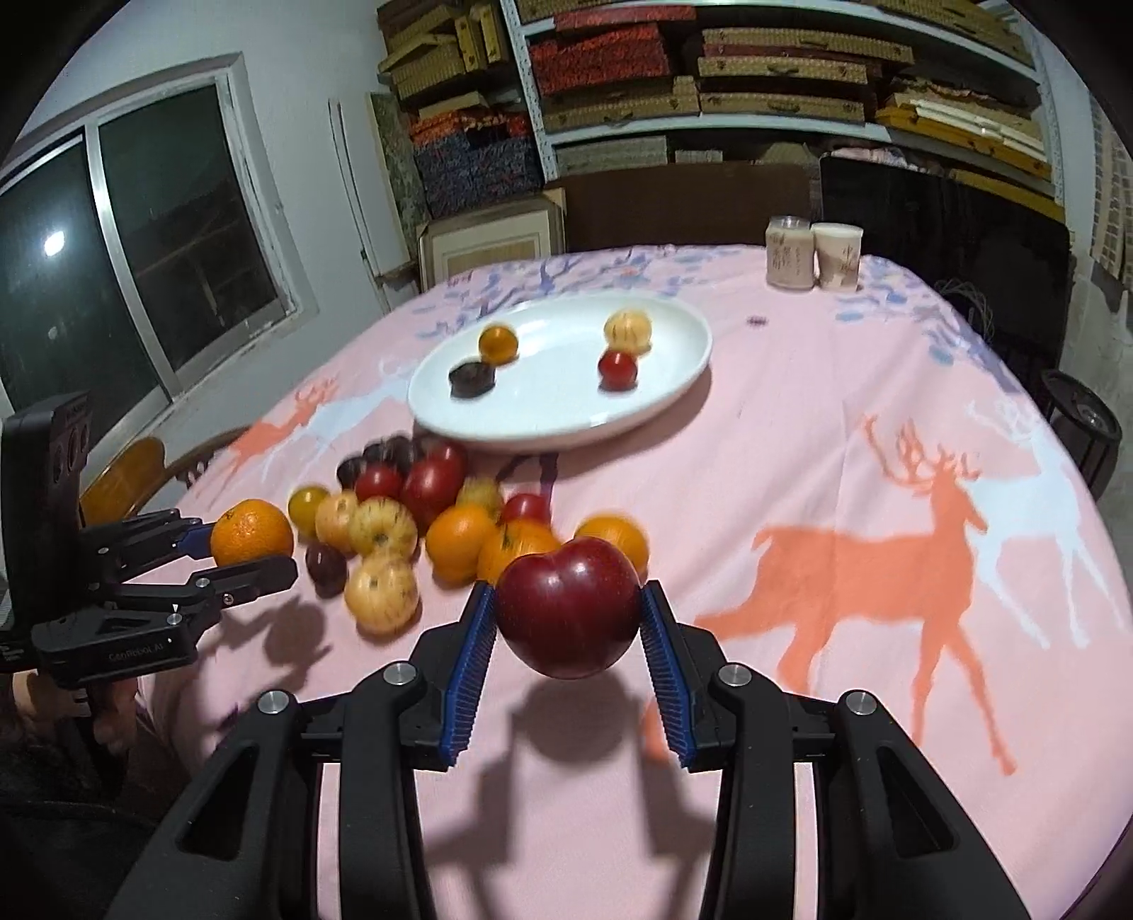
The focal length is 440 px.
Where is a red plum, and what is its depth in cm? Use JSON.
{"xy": [566, 604], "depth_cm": 10.4}
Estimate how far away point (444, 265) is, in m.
1.532
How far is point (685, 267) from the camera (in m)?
0.573
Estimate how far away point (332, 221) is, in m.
1.213
